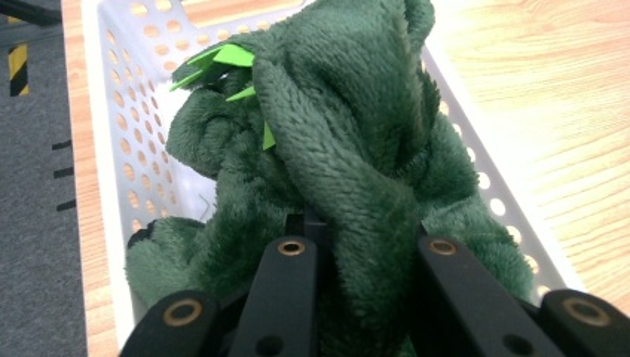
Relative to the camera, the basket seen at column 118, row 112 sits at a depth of 0.159 m.
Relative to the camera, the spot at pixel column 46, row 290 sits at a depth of 0.762 m.
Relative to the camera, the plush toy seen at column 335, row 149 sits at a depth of 0.078 m.
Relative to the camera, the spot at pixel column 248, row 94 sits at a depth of 0.112 m.
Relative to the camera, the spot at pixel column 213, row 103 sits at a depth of 0.122 m.
